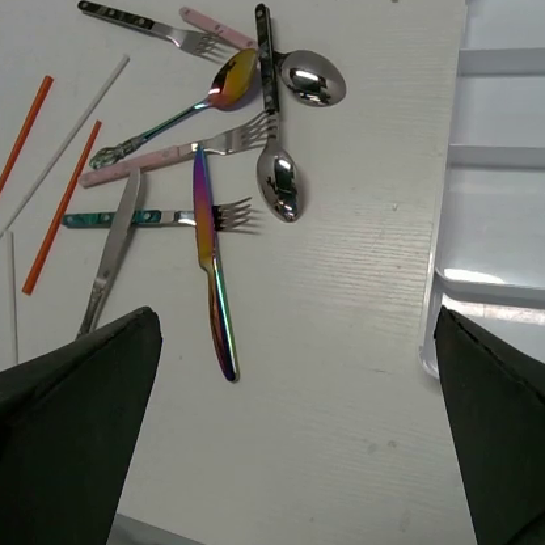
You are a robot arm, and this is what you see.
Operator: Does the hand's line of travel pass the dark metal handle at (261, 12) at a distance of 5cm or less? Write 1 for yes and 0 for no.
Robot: 0
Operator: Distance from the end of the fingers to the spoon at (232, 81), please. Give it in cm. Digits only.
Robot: 36.9
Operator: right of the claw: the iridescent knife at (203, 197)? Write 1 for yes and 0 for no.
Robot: 0
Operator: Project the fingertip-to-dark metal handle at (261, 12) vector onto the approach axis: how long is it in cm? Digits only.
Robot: 39.9
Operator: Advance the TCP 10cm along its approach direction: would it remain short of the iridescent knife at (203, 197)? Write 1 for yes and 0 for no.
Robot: 1
